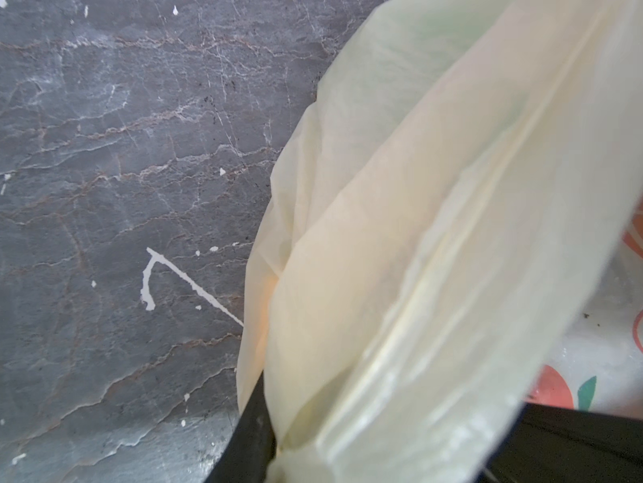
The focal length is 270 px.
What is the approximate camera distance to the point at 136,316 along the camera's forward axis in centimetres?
11.4

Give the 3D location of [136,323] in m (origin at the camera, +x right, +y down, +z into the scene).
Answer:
(-0.082, 0.034, 0.114)

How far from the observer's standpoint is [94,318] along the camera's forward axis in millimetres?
110

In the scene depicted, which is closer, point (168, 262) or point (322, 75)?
point (168, 262)

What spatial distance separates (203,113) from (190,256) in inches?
2.64

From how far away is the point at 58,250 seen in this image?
0.355 ft

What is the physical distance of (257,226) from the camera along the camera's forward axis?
0.13 meters

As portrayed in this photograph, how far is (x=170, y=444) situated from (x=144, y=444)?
1.0cm

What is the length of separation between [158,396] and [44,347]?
50mm

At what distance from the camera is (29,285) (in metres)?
0.10

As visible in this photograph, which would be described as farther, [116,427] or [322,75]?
[322,75]

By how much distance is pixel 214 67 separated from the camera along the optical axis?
0.13 meters

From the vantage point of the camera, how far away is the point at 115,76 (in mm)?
120

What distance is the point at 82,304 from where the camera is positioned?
4.29 inches

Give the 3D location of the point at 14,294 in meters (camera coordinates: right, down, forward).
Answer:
(-0.129, 0.021, 0.103)

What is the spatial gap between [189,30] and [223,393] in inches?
6.62

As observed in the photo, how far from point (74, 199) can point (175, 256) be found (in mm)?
50

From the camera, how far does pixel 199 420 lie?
0.384 feet

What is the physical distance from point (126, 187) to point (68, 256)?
0.04 metres

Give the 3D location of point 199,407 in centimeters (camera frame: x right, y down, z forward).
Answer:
(-5.4, 6.8, 11.7)

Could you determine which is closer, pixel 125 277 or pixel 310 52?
pixel 125 277
